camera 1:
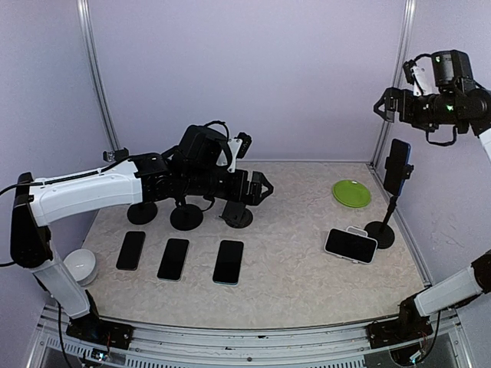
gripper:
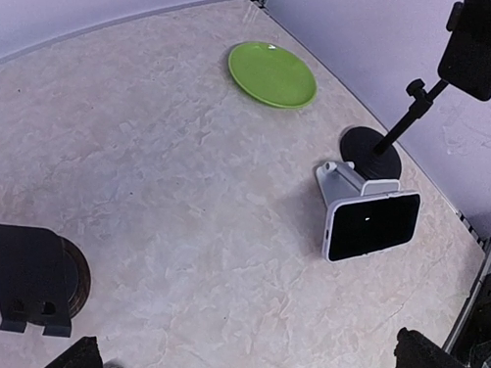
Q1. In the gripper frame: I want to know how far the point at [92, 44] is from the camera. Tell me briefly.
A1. Around 46.6 cm.

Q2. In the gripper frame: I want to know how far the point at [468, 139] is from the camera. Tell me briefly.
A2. Somewhere near 55.2 cm.

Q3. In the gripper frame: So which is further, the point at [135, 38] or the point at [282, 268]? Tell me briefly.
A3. It's the point at [135, 38].

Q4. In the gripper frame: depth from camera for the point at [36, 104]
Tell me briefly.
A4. Around 38.5 cm.

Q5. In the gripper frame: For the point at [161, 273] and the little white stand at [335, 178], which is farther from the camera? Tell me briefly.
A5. The little white stand at [335, 178] is further.

